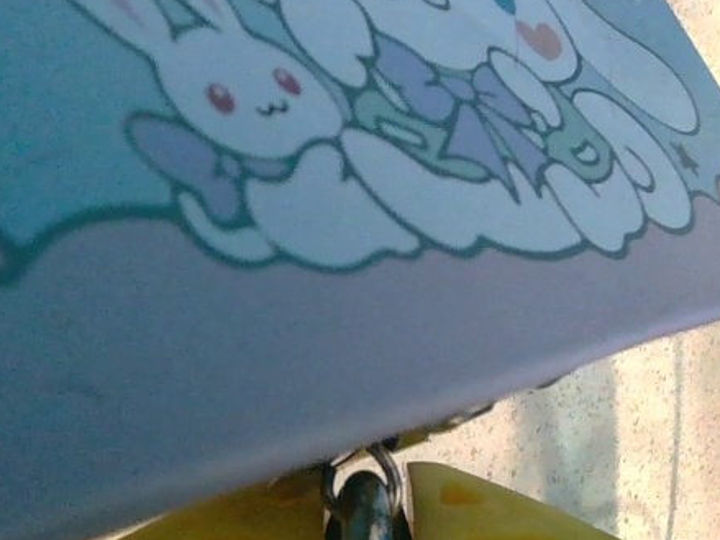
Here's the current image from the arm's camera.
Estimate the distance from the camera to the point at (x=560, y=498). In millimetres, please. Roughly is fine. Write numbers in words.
three hundred twelve millimetres
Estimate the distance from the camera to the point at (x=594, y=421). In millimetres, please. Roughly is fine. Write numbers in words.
three hundred twenty-eight millimetres
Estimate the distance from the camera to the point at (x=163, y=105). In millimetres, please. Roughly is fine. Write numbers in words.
forty-seven millimetres
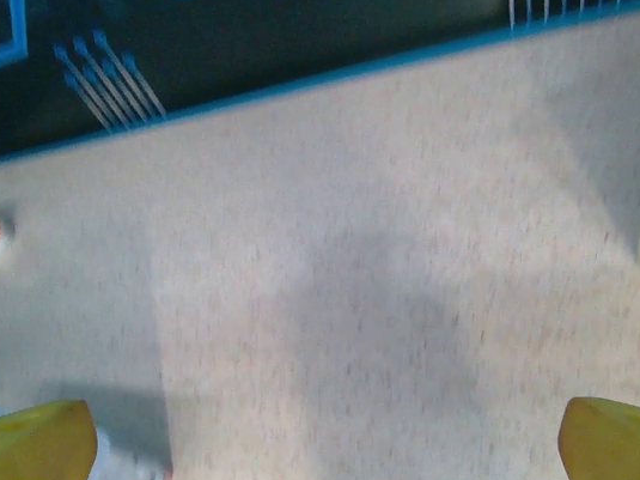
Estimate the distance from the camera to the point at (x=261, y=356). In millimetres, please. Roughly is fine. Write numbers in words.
three hundred ninety-one millimetres
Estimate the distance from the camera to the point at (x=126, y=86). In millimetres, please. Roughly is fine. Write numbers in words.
six hundred ninety-seven millimetres
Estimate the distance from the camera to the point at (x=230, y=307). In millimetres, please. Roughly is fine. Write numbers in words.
four hundred thirty-five millimetres
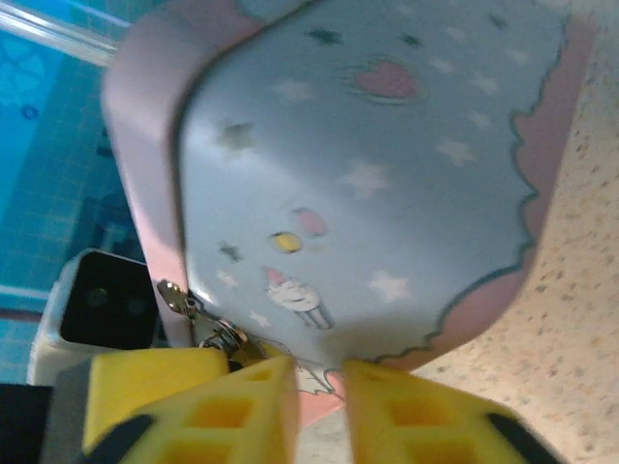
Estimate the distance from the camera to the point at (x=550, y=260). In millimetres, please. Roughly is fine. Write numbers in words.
one hundred sixty-four millimetres
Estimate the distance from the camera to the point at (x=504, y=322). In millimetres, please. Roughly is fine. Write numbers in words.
one hundred seventy-eight millimetres
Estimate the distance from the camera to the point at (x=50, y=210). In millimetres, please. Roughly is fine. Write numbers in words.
six hundred eighty-nine millimetres
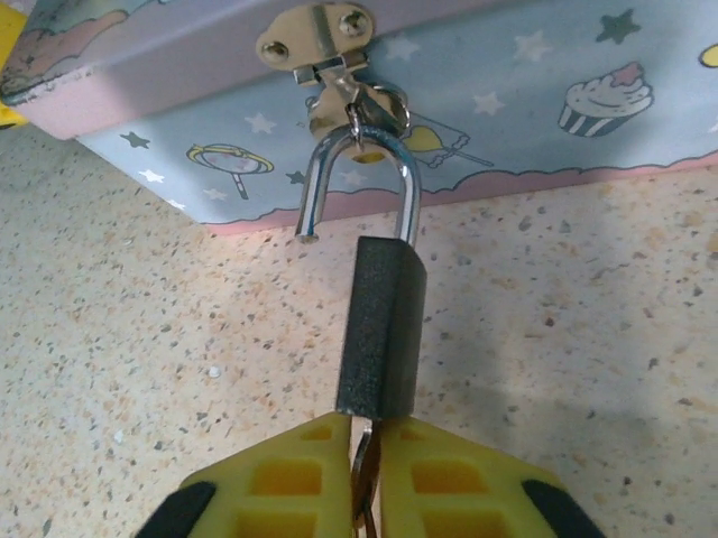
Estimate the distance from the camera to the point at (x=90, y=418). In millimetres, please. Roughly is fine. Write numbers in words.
one hundred fifty-three millimetres
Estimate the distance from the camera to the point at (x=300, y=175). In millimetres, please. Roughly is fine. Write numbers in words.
one hundred twenty-two millimetres
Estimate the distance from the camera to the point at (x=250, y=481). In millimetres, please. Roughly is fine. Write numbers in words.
sixty-eight millimetres
